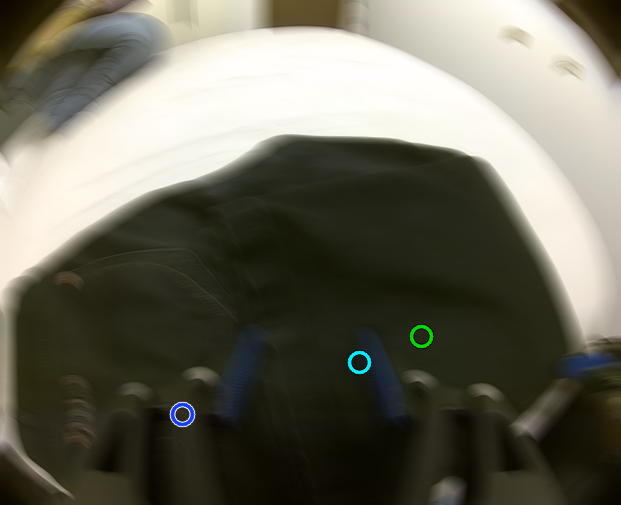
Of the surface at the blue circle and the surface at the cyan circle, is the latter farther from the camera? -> Yes.
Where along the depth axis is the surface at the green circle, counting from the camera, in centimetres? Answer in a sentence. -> The distance between the lens and the surface at the green circle is 13.9 centimetres.
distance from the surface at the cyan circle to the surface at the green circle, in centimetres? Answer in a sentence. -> The distance separating the surface at the cyan circle and the surface at the green circle is roughly 4.7 centimetres.
